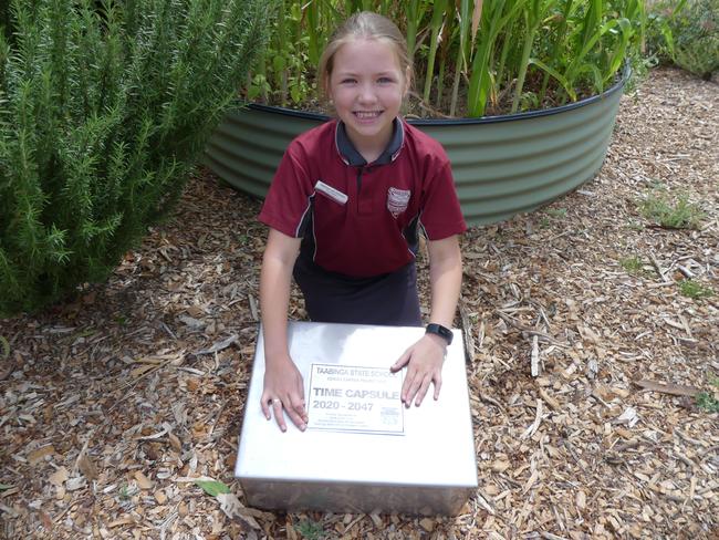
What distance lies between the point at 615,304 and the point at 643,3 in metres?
1.09

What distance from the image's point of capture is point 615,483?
1387mm

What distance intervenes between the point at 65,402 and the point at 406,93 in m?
1.12

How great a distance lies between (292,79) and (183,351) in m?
1.12

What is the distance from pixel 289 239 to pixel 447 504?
0.67 metres

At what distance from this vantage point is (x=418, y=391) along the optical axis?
1.23m

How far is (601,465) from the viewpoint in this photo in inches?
56.1

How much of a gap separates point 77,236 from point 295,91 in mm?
1069

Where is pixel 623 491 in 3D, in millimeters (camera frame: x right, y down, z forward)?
(619, 520, 1368)

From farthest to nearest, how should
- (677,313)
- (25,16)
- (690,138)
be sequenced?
(690,138) > (677,313) > (25,16)

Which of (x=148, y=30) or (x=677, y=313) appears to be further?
(x=677, y=313)

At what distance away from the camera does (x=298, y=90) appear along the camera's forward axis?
208 cm

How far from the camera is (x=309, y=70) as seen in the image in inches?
94.7

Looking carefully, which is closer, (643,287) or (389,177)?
(389,177)

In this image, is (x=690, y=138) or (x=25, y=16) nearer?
(x=25, y=16)

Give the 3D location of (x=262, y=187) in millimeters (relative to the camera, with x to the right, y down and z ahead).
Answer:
(-352, -300, 2121)

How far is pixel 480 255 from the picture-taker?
6.67 ft

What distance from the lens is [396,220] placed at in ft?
4.66

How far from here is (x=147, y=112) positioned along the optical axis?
130 centimetres

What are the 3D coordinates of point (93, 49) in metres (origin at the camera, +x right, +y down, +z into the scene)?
(-0.57, -0.47, 1.24)

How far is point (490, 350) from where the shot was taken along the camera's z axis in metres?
1.70

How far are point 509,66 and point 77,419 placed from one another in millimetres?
2033

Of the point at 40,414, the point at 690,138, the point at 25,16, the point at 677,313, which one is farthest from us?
the point at 690,138
